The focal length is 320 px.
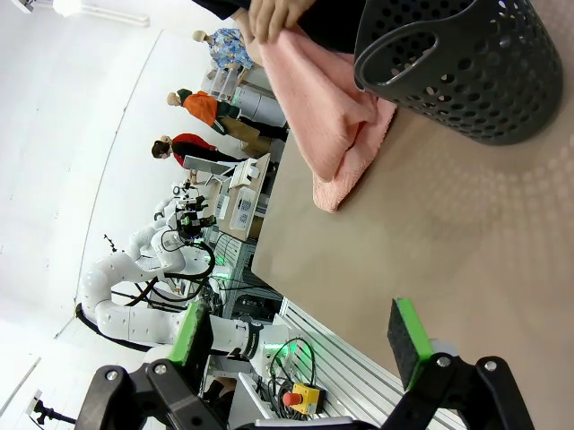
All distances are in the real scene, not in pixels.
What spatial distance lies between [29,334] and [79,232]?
1.61 metres

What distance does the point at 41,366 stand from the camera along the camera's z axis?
8.684 ft

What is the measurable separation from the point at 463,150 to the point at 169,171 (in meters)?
4.10

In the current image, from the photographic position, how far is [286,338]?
1054mm

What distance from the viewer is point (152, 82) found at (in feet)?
12.53

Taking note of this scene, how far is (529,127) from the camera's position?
0.962 ft

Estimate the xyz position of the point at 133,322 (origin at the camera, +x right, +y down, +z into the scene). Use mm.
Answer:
(-471, 309, 878)

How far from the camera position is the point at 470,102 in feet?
0.91

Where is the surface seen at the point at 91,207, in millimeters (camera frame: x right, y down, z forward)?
(-2584, -182, 3740)

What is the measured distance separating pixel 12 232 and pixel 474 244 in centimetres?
500.5

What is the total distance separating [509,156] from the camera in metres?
0.35

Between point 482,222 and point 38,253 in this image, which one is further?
point 38,253

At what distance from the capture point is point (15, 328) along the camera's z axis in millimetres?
3106

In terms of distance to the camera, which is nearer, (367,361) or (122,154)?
(367,361)

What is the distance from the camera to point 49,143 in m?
3.41

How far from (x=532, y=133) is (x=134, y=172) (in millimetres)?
4305

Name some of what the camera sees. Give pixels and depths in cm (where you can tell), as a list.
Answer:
- basket [466,63]: 23.9 cm
- towel [332,125]

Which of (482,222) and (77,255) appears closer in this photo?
(482,222)
